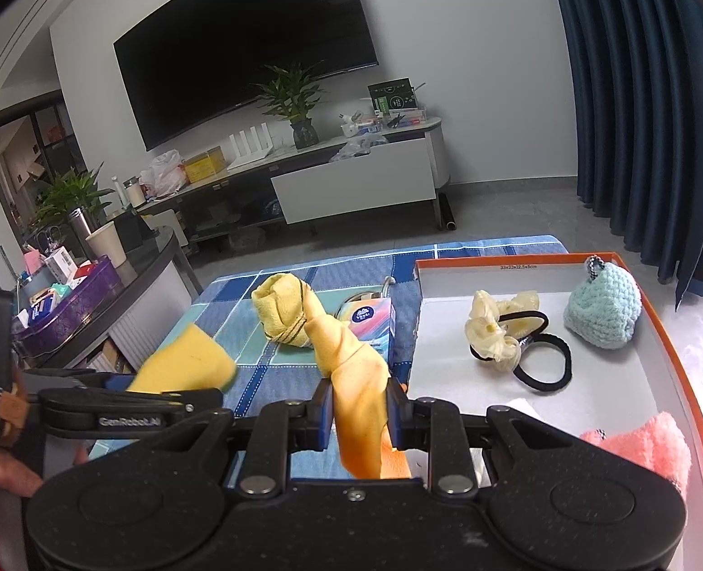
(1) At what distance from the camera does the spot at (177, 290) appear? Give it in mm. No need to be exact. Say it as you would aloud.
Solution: Eight hundred three millimetres.
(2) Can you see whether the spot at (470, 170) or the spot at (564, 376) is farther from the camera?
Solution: The spot at (470, 170).
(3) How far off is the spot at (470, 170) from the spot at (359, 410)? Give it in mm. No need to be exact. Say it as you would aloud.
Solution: One thousand six hundred seventy-three millimetres.
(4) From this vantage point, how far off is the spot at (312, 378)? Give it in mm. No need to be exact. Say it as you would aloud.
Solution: Three hundred twenty-three millimetres.
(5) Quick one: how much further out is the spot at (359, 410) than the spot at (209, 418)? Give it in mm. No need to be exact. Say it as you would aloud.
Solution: Thirty-nine millimetres.
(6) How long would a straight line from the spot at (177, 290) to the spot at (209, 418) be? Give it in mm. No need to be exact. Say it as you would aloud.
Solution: Eight hundred thirty-three millimetres.
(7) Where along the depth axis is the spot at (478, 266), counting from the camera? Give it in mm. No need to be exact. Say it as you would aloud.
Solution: Three hundred thirty-nine millimetres.
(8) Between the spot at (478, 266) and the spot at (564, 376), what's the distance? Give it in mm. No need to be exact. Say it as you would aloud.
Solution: One hundred forty-nine millimetres.
